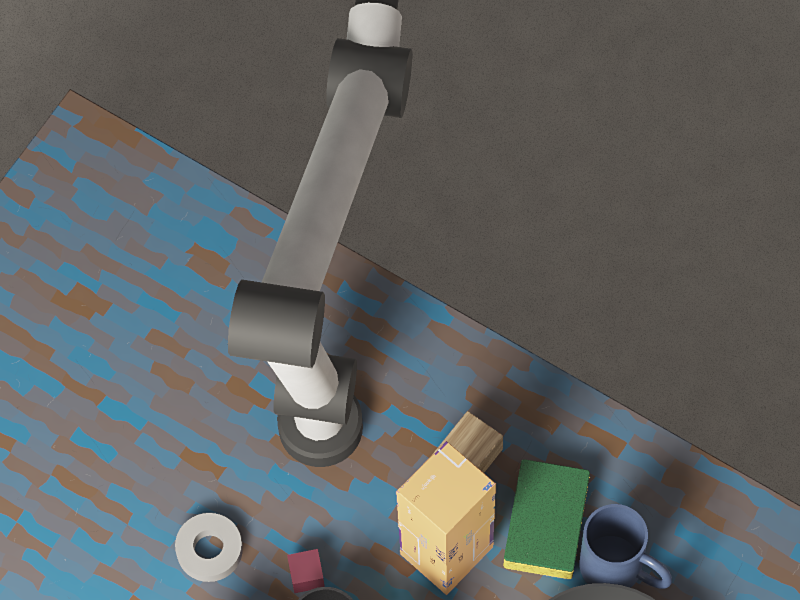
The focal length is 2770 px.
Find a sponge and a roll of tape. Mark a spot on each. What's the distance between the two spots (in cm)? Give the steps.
Sponge: pixel (546, 519), depth ~ 289.6 cm
Roll of tape: pixel (215, 564), depth ~ 289.7 cm
Difference across the image ~ 34.9 cm
Depth difference = 289.7 - 289.6 = 0.1 cm
Total distance = sqrt(difference across the image**2 + depth difference**2) = sqrt(34.9**2 + 0.1**2) = 34.9 cm
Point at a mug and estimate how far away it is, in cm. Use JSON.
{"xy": [618, 549], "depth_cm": 291.1}
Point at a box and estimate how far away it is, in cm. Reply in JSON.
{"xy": [446, 517], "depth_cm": 271.9}
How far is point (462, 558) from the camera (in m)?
2.841
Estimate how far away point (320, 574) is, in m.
2.877
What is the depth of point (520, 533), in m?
2.891
